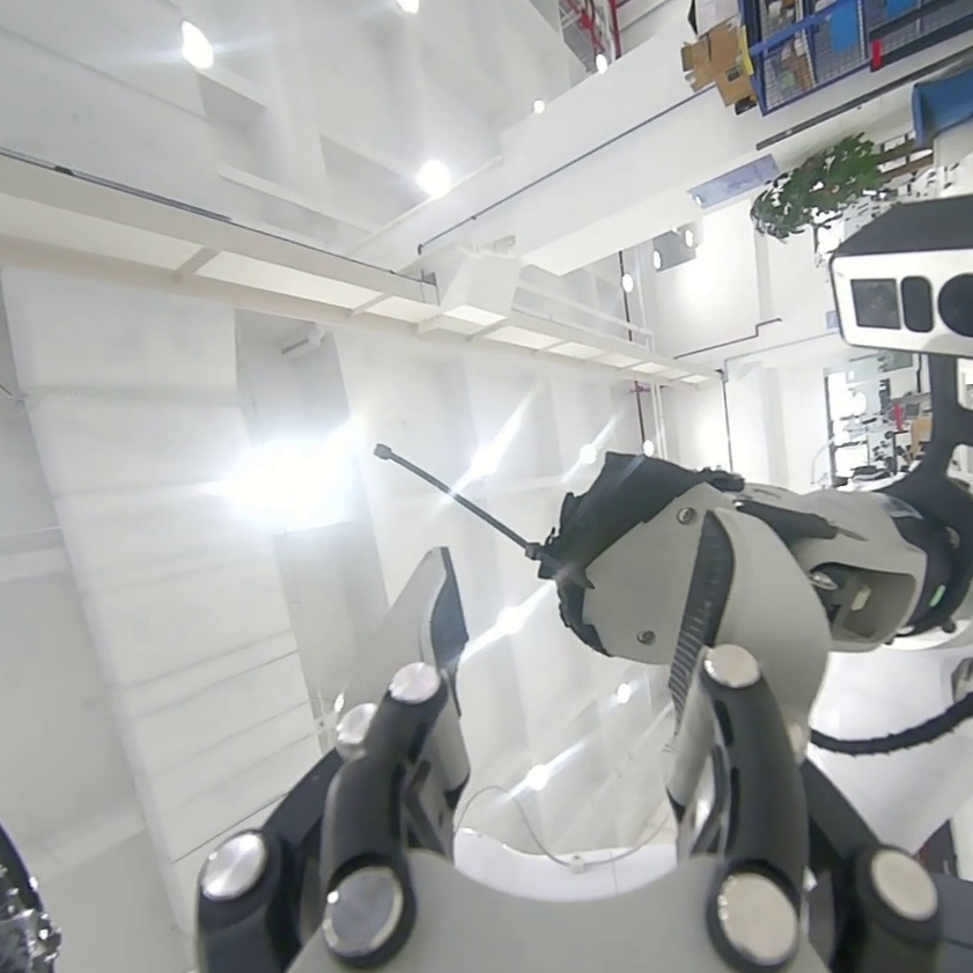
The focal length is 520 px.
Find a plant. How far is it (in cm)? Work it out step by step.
Location: (837, 174)
Endpoints: (807, 159), (840, 211)
Size in pixels = √((840 - 807)² + (211 - 159)²) = 62 px
Physical size ≈ 53.2 cm
Distance from the camera = focal length · physical size / size in pixels = 520 · 53.2 / 62 = 446.2 cm
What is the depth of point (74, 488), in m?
3.74
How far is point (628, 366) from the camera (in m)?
7.43
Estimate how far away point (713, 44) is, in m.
3.86
